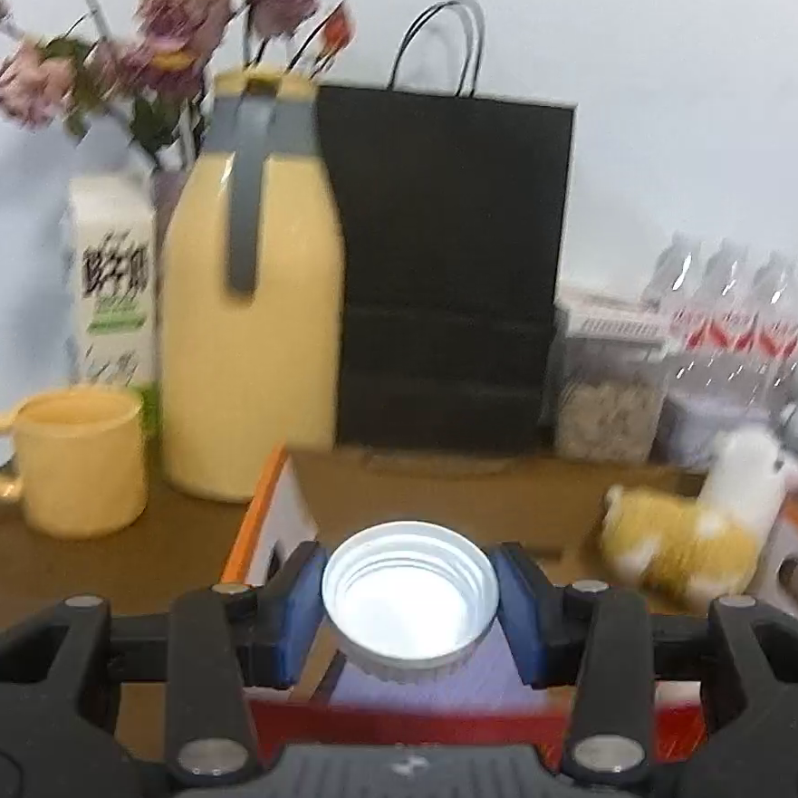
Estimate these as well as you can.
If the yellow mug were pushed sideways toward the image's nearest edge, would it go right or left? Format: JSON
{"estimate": "left"}
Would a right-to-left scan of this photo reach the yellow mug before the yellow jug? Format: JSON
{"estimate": "no"}
